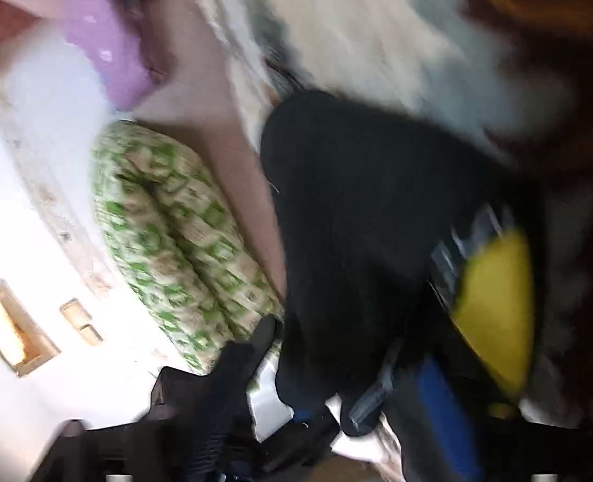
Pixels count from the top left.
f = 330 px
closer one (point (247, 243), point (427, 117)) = point (427, 117)
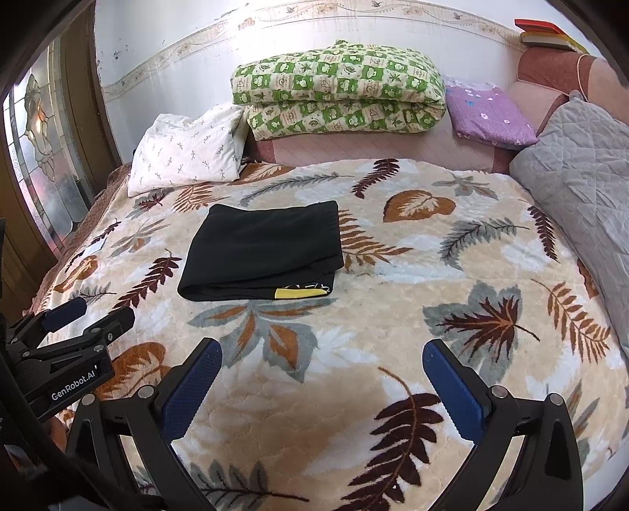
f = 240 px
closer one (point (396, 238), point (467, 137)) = point (396, 238)
